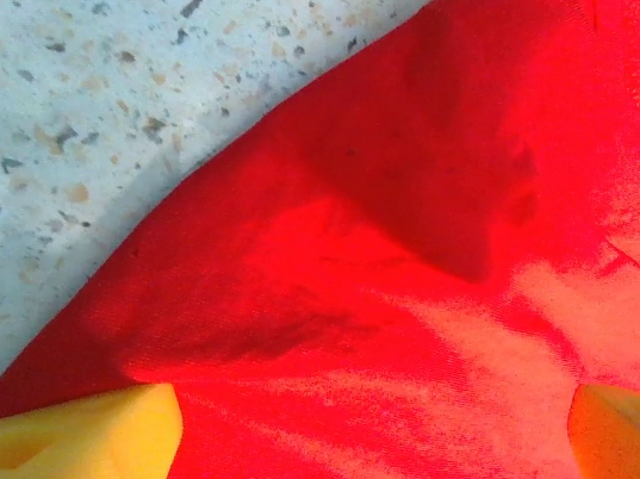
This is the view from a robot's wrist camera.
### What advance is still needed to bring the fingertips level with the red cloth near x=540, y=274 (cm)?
4.9 cm

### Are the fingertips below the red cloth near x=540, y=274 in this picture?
yes

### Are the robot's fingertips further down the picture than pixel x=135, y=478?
no

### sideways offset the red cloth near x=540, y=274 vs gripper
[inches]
right by 1.9 in

